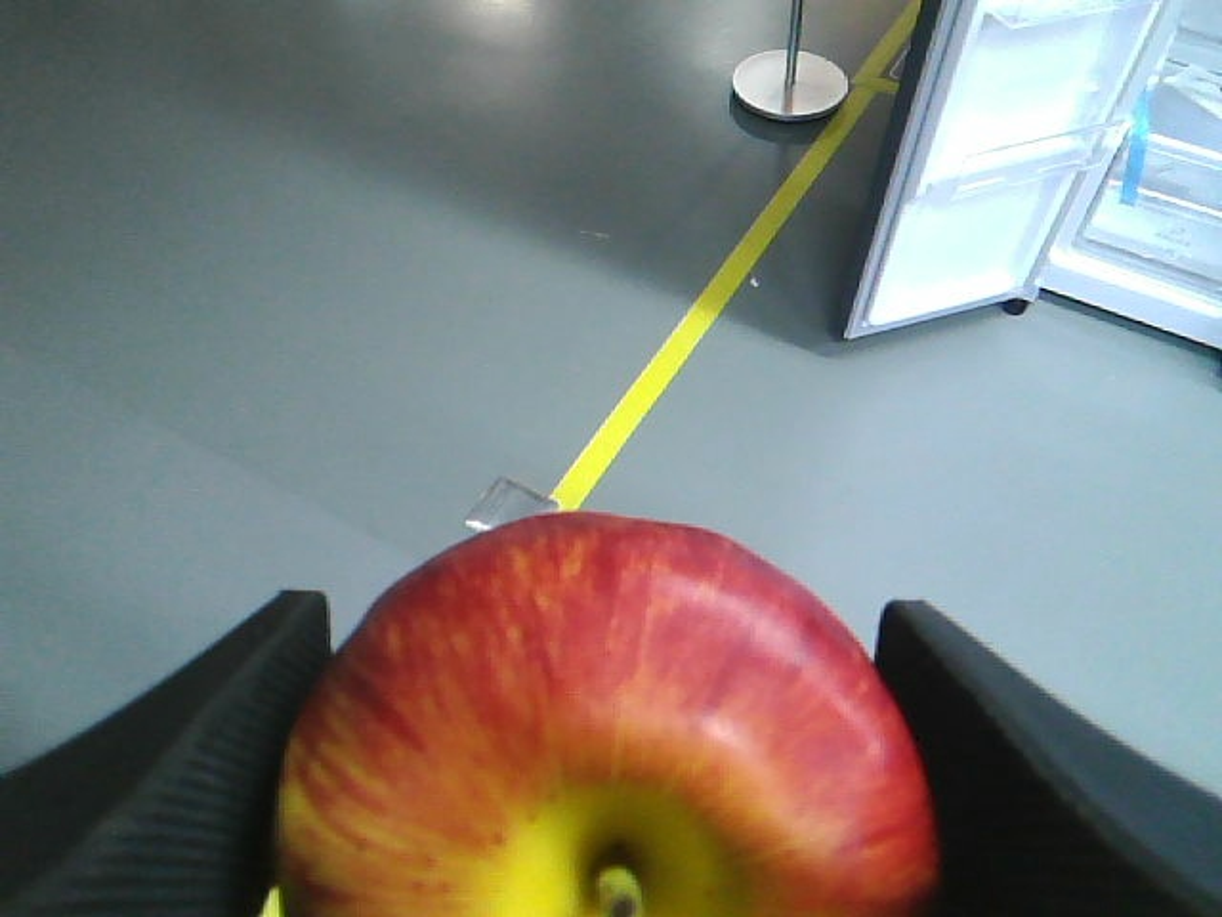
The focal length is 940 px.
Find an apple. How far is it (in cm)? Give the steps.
Position in the image: (596, 715)
Opposite edges: (300, 714), (900, 714)
Apparent span = 900 - 300 = 600 px
Actual span ≈ 6.4 cm
Depth = focal length * actual span / apparent span = 940 * 6.4 / 600 = 10.0 cm
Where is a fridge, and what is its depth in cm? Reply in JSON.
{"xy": [1051, 163], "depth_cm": 144.6}
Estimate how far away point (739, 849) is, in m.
0.092
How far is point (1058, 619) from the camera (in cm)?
140.3
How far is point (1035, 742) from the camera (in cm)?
8.6
